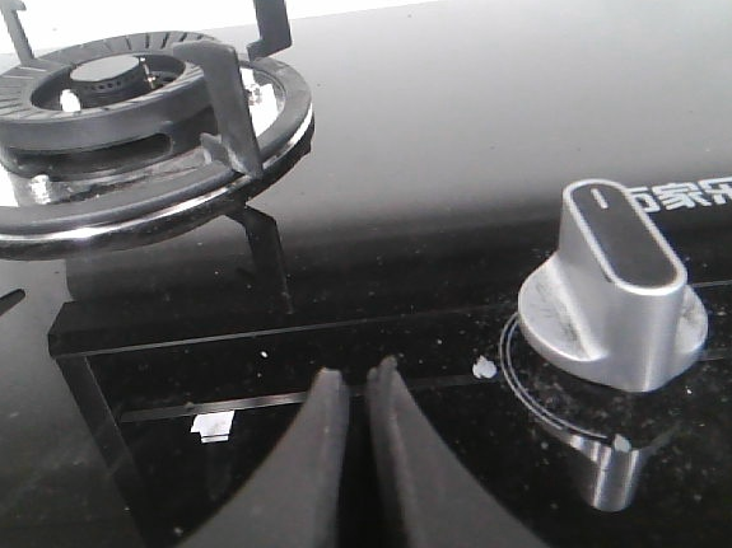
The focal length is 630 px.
- Camera-to-point x=233, y=506 range? Round it. Reply in plain English.
- I'd estimate 7 cm.
- Please give distance of point x=256, y=506 from point x=69, y=518. Round it. Reply in plain English.
- Straight line: 10 cm.
- Please estimate how far point x=233, y=506 lies from point x=334, y=421. Round it. Reply in plain English.
- Estimated: 2 cm.
- Find the distance between point x=130, y=214 and the camera. Round it. Reply in plain English.
- The camera is 24 cm from point x=130, y=214.
- Does point x=334, y=421 lie farther from the camera than point x=69, y=518?
- No
- Point x=307, y=499 — depth? Round it. Reply in plain English.
- That's 8 cm.
- How far from point x=130, y=214 is point x=307, y=499? Round it. Reply in plain English.
- Around 19 cm, point to point.
